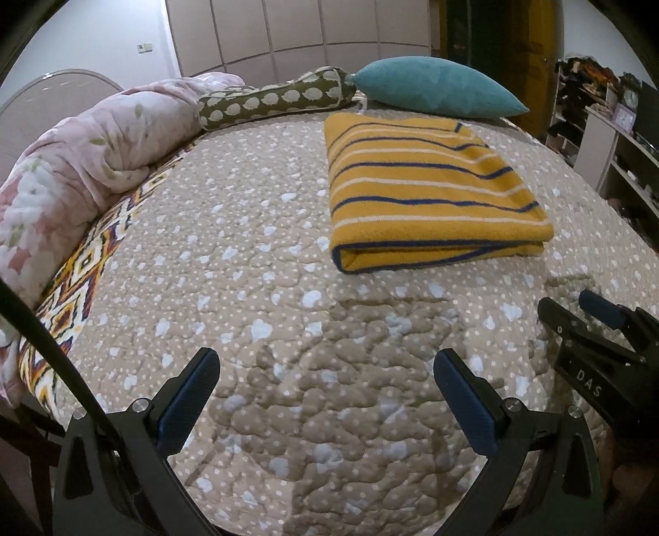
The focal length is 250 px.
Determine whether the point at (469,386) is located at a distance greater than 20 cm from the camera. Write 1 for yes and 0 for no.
0
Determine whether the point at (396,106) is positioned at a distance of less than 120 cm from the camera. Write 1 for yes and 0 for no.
1
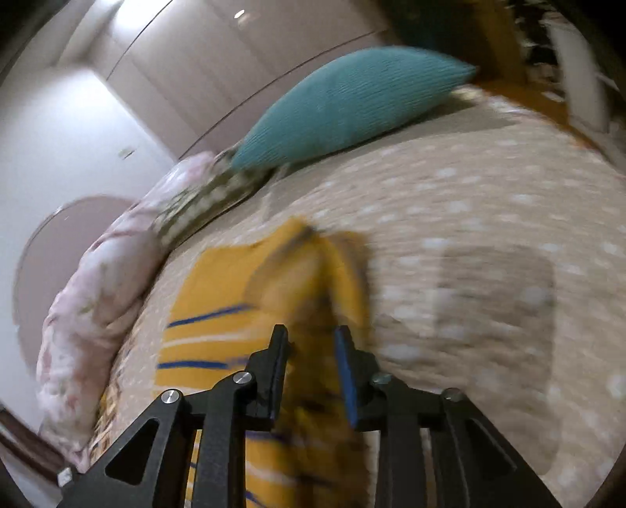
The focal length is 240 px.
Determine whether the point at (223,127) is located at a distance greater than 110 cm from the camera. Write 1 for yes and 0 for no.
1
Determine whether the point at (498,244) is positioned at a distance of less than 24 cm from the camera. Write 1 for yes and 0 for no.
1
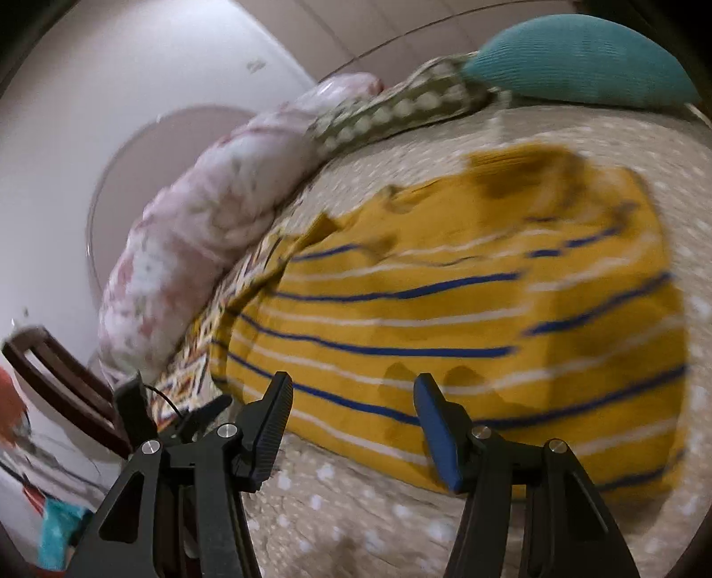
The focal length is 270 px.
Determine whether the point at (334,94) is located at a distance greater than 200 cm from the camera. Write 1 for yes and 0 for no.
0
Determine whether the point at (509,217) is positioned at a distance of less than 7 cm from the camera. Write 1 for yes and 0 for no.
0
